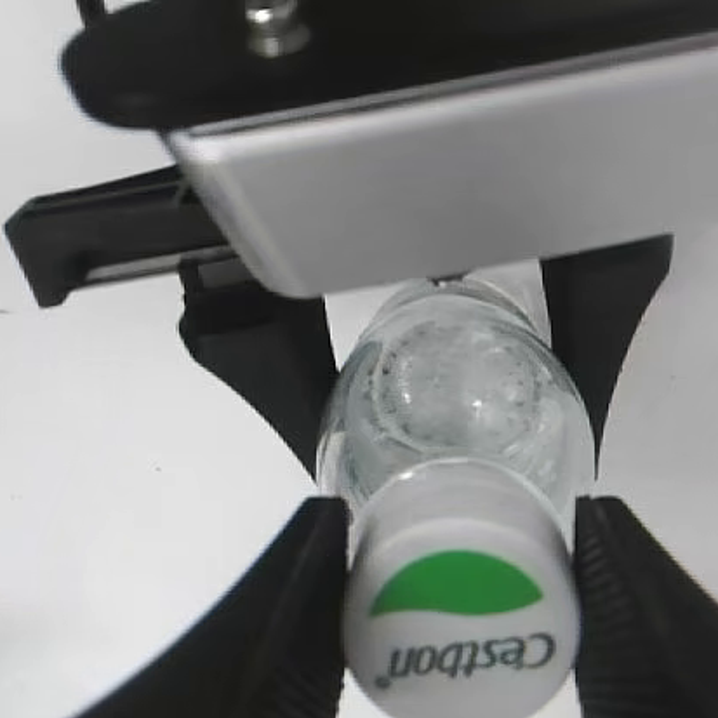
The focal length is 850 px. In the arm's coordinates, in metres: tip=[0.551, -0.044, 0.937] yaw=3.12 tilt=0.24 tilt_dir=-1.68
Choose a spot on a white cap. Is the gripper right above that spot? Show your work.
White cap: pixel (458, 626)
Where the gripper would land: (463, 564)
Gap right in the picture: about -0.001 m
Gap up in the picture: about -0.001 m
Picture right, in the arm's axes = (cos(yaw), sin(yaw)) = (cos(3.12), sin(3.12)) = (-1.000, 0.022)
Picture up, in the arm's axes = (-sin(yaw), cos(yaw)) = (-0.022, -1.000)
Move = gap right * picture right + gap up * picture up = -0.001 * (-1.000, 0.022) + (-0.001) * (-0.022, -1.000) = (0.001, 0.001) m
Goal = tip + move = (0.551, -0.044) + (0.001, 0.001) = (0.552, -0.043) m
Distance to move = sqrt(0.001^2 + 0.001^2) = 0.001 m
Lined up (within 0.02 m)? 0.001 < 0.02, so yes
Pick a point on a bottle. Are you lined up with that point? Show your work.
Bottle: pixel (458, 392)
Where the gripper would land: (463, 564)
Gap right in the picture: about 0.001 m
Gap up in the picture: about 0.017 m
Picture right, in the arm's axes = (cos(yaw), sin(yaw)) = (cos(3.12), sin(3.12)) = (-1.000, 0.022)
Picture up, in the arm's axes = (-sin(yaw), cos(yaw)) = (-0.022, -1.000)
Move = gap right * picture right + gap up * picture up = 0.001 * (-1.000, 0.022) + 0.017 * (-0.022, -1.000) = (-0.001, -0.017) m
Goal = tip + move = (0.551, -0.044) + (-0.001, -0.017) = (0.550, -0.061) m
Distance to move = sqrt((-0.001)^2 + (-0.017)^2) = 0.017 m
Lined up (within 0.02 m)? 0.017 < 0.02, so yes
